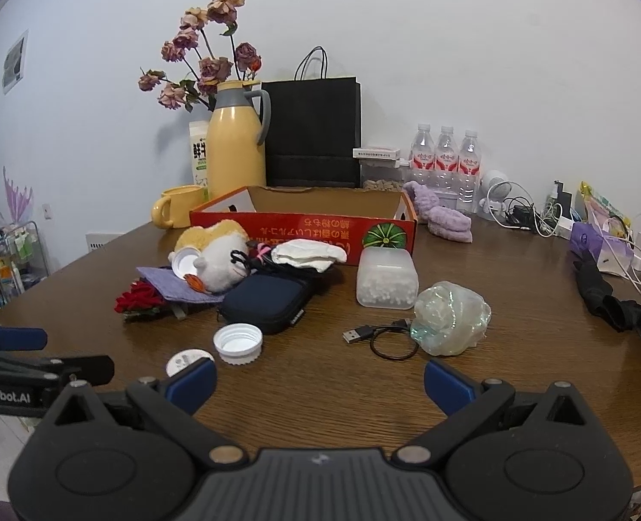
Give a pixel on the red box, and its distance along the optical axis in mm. 303,226, 428 mm
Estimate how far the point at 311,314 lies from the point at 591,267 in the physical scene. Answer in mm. 457 mm
